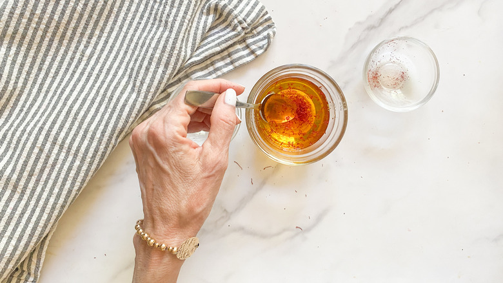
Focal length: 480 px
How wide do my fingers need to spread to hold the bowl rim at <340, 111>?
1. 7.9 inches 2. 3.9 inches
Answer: 2
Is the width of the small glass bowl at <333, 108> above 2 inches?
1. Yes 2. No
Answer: 1
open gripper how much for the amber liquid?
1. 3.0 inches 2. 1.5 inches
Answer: 1
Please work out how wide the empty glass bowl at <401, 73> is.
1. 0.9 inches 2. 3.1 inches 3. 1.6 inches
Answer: 2
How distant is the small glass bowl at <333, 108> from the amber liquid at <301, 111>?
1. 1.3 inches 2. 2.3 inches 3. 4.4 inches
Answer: 1
